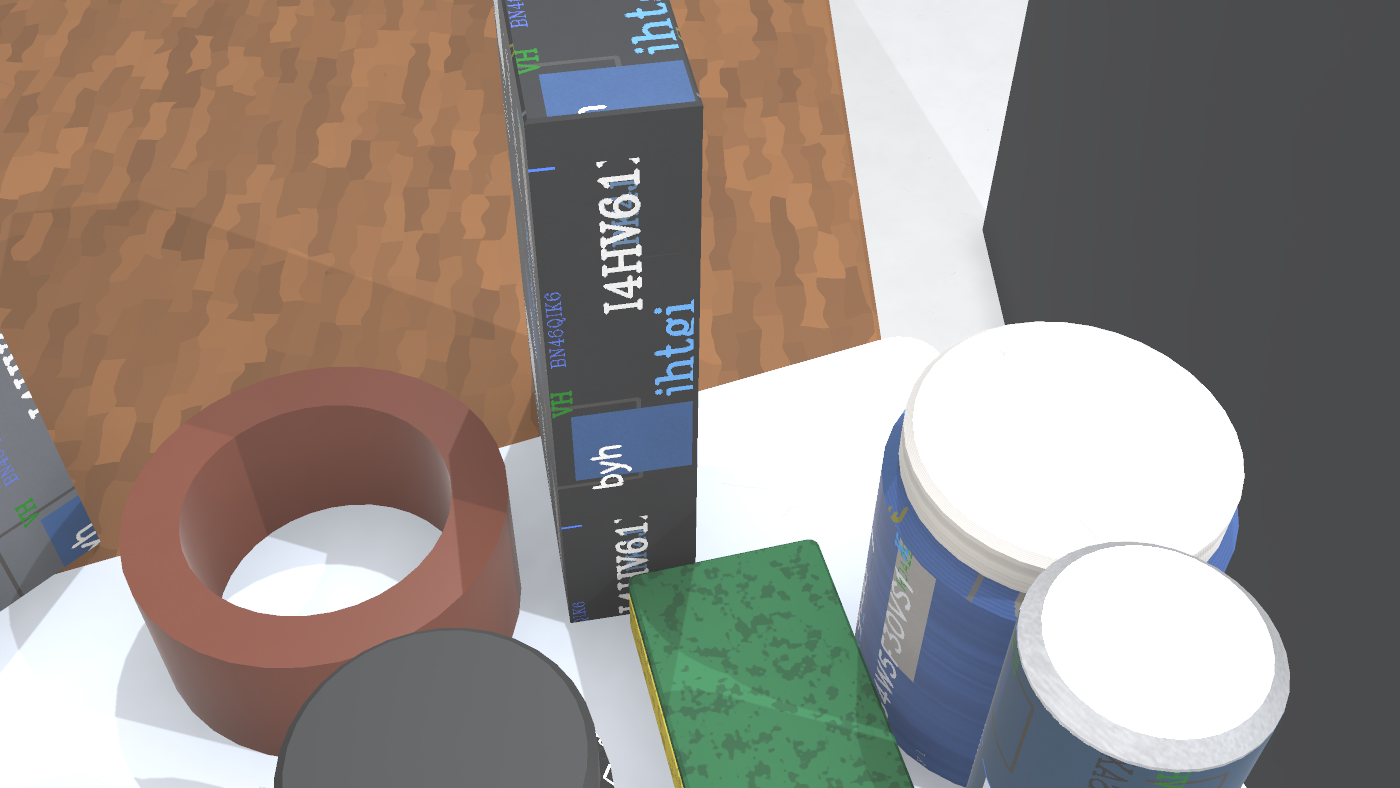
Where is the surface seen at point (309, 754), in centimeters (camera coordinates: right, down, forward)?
(-7.6, 7.1, 28.9)

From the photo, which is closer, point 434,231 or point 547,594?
point 547,594

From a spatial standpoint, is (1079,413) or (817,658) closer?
(1079,413)

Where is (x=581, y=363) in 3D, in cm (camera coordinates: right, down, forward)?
(-2.9, -0.8, 36.7)

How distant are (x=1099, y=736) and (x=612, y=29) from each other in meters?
0.184

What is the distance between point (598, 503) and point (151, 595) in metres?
0.122

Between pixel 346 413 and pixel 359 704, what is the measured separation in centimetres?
16.5

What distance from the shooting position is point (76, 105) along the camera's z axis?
0.623 meters

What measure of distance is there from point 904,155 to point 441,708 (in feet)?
5.961

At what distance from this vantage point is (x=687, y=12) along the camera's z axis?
0.676 m

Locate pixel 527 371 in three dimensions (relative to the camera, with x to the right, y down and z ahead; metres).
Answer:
(-0.061, -0.008, 0.521)

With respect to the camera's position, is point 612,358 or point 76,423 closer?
point 612,358

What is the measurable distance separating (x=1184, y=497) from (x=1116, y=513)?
18 millimetres

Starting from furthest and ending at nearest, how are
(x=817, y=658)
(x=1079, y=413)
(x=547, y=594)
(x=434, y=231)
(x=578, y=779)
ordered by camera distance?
1. (x=434, y=231)
2. (x=547, y=594)
3. (x=817, y=658)
4. (x=1079, y=413)
5. (x=578, y=779)

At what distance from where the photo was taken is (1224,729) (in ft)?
0.905

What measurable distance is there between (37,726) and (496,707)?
0.199m

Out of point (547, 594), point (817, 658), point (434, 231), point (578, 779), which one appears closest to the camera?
point (578, 779)

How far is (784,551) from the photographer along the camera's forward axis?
1.438 ft

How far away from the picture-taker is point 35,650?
0.441 meters

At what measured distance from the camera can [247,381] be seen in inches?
20.33

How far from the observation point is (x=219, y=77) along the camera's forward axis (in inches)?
25.11

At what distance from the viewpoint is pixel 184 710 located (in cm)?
42.7

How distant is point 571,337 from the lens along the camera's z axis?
0.360 meters
